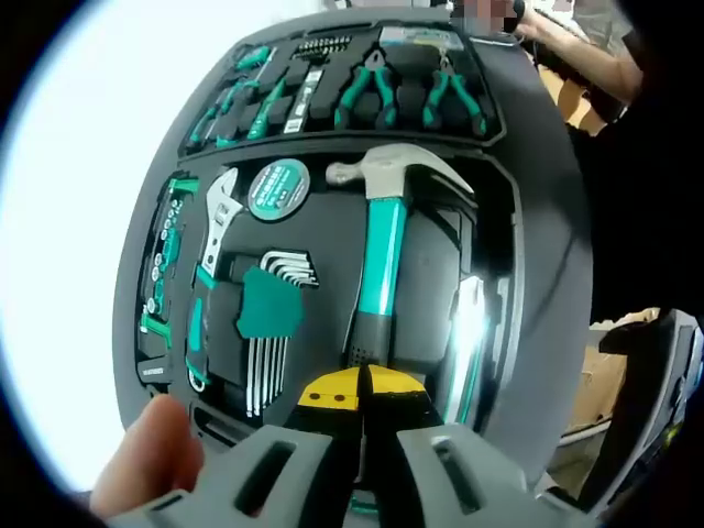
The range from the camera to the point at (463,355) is 4.9 inches.
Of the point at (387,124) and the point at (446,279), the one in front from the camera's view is the point at (446,279).
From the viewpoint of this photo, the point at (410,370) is 5.0 inches away.
